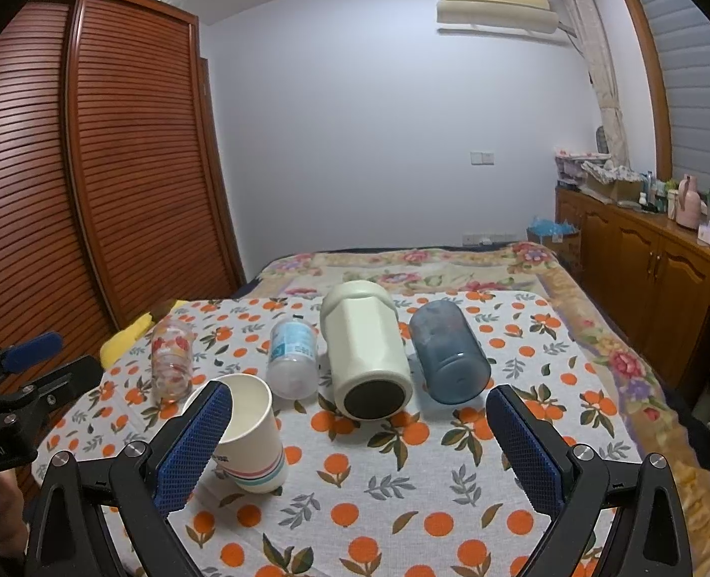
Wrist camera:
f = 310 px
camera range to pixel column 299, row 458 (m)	0.238
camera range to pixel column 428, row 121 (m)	1.868
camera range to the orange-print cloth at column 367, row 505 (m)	0.190
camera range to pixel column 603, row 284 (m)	1.338
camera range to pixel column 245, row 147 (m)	2.112
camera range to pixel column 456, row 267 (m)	1.259
